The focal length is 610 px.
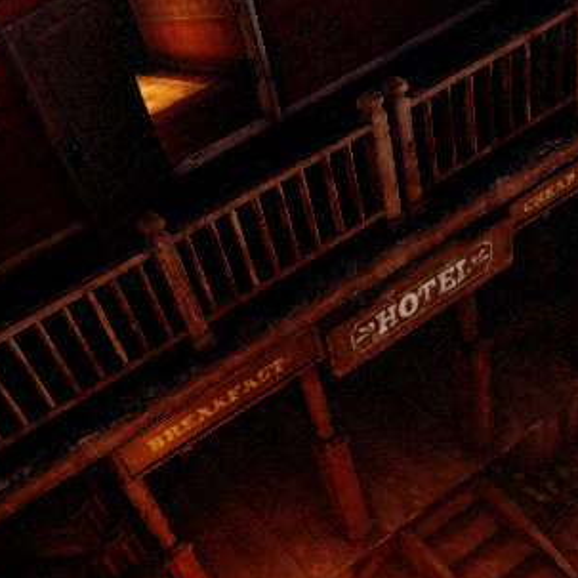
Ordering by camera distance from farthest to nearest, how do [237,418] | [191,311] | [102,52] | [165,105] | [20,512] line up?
1. [165,105]
2. [237,418]
3. [20,512]
4. [102,52]
5. [191,311]

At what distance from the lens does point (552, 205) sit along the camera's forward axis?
619 cm

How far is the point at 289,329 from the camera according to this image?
4833 mm

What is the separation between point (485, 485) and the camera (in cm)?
768

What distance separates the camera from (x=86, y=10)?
5.93 meters

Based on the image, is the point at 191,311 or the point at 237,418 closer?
the point at 191,311

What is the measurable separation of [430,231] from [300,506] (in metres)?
4.26

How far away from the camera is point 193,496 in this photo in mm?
8324

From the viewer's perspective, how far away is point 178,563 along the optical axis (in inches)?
226

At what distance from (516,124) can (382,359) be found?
15.7 feet

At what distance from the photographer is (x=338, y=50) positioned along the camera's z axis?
818 centimetres

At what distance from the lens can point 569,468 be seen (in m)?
8.62

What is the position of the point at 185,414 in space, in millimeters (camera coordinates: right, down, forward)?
(-821, 992, 4607)

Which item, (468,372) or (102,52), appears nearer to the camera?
(102,52)

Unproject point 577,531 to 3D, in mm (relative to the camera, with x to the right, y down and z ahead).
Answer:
(3443, 3018, 7900)

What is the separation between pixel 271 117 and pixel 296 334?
3.86m

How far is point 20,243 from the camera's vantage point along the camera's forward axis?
6.55 m

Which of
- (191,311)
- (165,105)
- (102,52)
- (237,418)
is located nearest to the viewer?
(191,311)

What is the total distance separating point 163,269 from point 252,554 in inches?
187

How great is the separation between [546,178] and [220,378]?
11.6 feet

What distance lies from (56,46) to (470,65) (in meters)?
3.49

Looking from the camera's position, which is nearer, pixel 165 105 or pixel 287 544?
pixel 287 544

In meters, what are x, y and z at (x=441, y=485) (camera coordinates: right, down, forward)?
(1.81, 2.45, 7.70)
